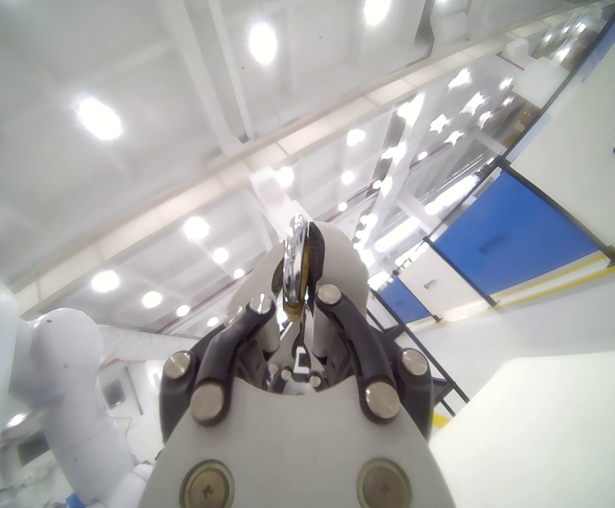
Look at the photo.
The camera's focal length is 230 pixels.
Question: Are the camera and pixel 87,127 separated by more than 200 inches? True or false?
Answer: False.

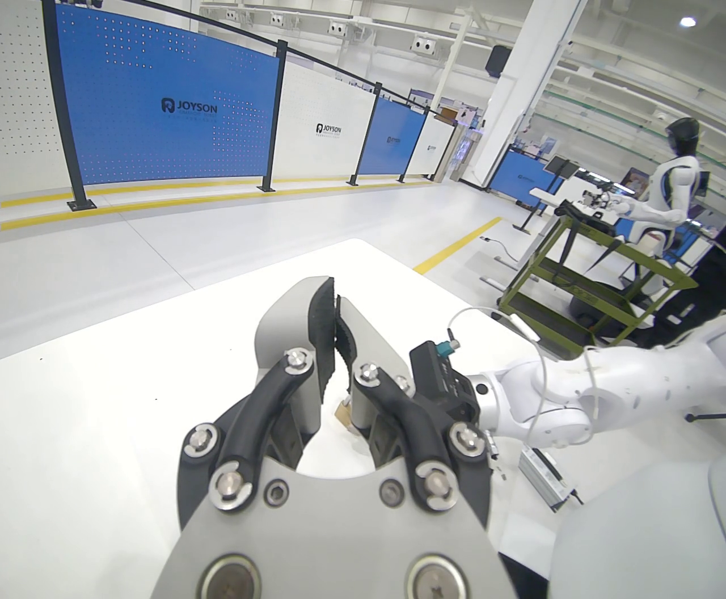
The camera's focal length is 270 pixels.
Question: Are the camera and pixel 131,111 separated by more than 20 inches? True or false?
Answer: True.

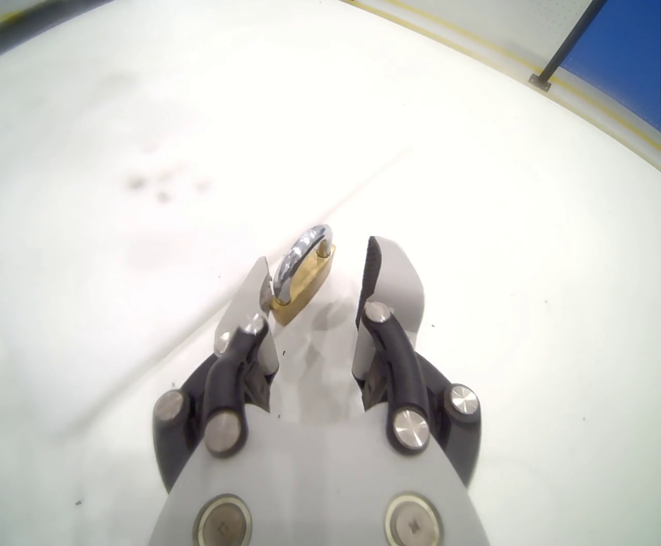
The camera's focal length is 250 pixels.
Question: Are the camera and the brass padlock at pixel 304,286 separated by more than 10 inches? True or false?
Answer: False.

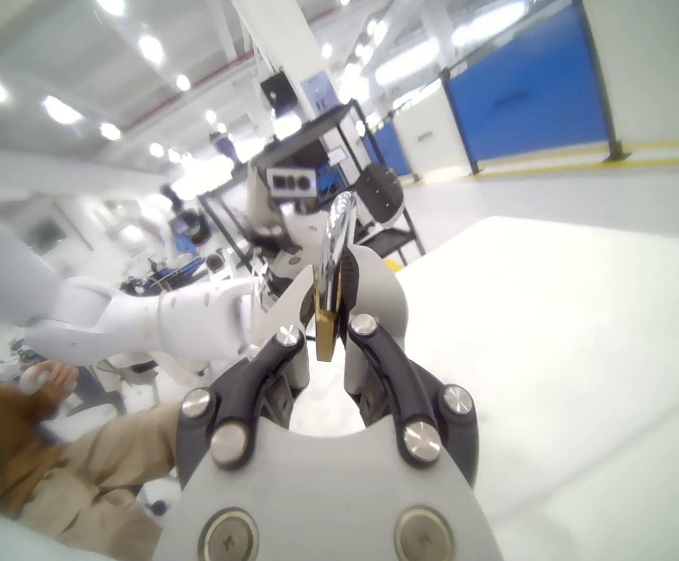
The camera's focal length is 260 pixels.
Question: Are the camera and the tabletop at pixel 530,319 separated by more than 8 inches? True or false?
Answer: True.

